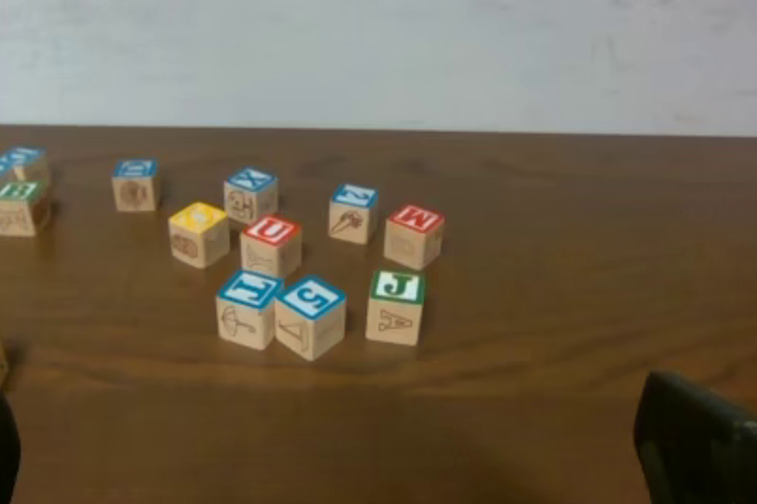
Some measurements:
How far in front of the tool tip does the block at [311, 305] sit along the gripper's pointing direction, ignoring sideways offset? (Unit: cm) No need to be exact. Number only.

21

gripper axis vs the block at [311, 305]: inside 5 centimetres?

no

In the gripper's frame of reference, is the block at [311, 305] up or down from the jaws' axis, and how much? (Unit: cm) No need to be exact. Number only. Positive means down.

11

